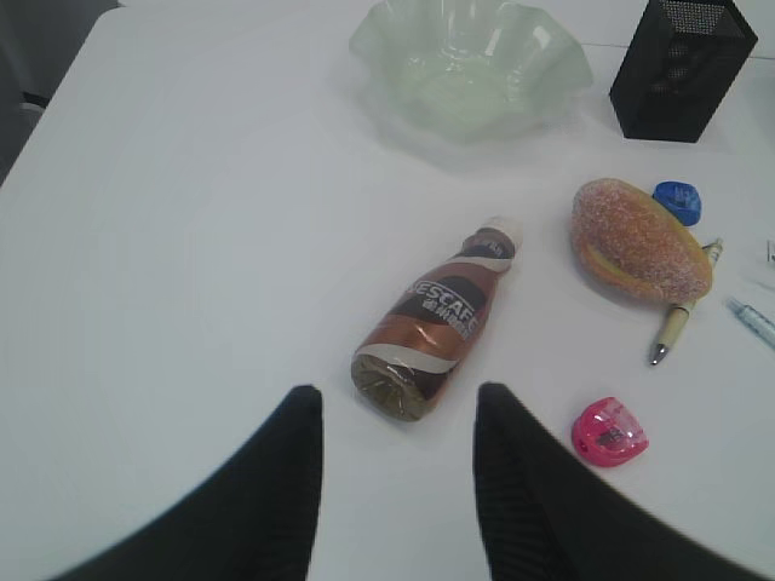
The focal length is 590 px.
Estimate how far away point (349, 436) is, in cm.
36.4
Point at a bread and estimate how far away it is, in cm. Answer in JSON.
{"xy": [637, 237], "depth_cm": 40.9}
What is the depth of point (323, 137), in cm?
53.6
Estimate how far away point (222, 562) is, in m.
0.063
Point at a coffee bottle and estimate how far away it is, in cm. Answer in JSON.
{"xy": [438, 323], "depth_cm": 35.1}
